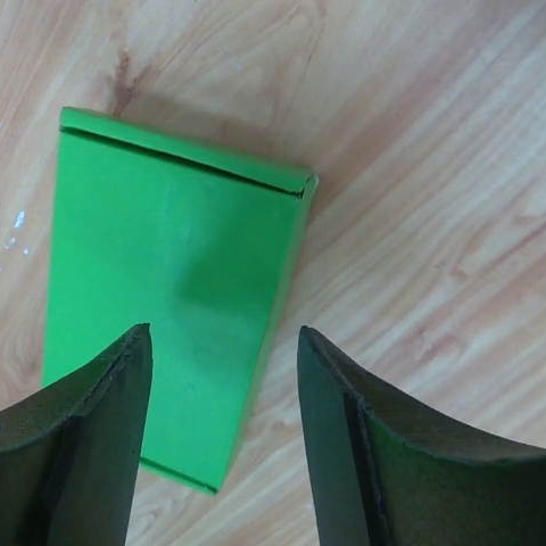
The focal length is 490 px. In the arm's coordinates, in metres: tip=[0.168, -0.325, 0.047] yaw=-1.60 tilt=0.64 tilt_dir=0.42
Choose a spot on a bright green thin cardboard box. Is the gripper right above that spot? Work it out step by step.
Bright green thin cardboard box: at (181, 211)
Spot straight below the gripper: (235, 319)
Error right in the image ≈ -0.017 m
Error up in the image ≈ 0.035 m
Image right, in the arm's axes = (cos(yaw), sin(yaw)) = (cos(-1.60), sin(-1.60)) = (-0.029, -1.000)
Image up, in the arm's axes = (-sin(yaw), cos(yaw)) = (1.000, -0.029)
Move = error right × image right + error up × image up = -0.017 × (-0.029, -1.000) + 0.035 × (1.000, -0.029) = (0.035, 0.016) m
Goal = tip + move = (0.168, -0.325) + (0.035, 0.016) = (0.203, -0.309) m
Length of the move = √(0.035² + 0.016²) = 0.038 m
Lined up (within 0.02 m)? 0.038 ≥ 0.02, so no
